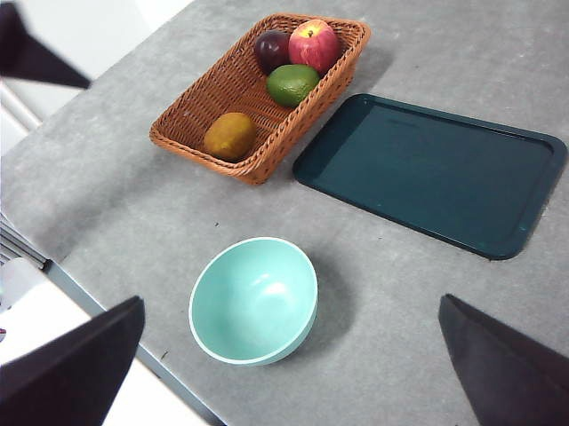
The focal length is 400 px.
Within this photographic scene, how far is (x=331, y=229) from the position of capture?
1.440 ft

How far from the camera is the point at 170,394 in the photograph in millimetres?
382

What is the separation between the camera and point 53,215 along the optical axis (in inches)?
22.77

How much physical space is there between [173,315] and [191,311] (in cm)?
8.0

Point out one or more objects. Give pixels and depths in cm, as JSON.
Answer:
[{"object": "bowl", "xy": [254, 301], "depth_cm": 40.4}, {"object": "basket", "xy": [258, 98], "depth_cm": 59.3}, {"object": "tray", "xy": [431, 173], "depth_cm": 44.1}, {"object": "dark fruit", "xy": [272, 49], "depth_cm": 55.8}, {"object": "golden oval fruit", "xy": [231, 135], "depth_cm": 49.9}, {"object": "green fruit", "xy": [292, 83], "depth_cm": 51.4}]

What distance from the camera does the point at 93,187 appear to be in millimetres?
592

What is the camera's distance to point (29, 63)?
320 millimetres

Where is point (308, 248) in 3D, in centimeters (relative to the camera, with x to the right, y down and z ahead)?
(1.9, 4.0, 43.4)

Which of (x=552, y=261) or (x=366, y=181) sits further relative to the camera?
(x=366, y=181)

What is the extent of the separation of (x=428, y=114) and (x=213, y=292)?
32.8 cm

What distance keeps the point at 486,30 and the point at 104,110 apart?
624mm

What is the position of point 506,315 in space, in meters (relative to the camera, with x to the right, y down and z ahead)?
(0.181, 0.088, 0.340)

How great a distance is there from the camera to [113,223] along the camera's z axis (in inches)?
21.10

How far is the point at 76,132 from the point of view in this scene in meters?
0.693

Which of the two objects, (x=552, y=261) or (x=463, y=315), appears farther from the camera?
(x=552, y=261)

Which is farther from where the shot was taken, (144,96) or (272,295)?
(144,96)

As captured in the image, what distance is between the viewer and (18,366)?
3.22 inches

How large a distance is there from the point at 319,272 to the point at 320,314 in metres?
0.045
